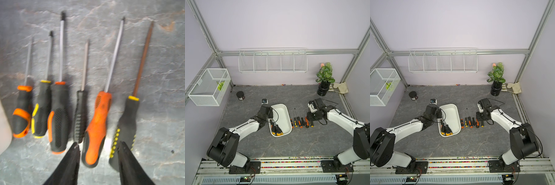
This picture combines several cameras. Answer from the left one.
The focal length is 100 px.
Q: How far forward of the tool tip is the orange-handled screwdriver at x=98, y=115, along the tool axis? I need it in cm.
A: 4.9
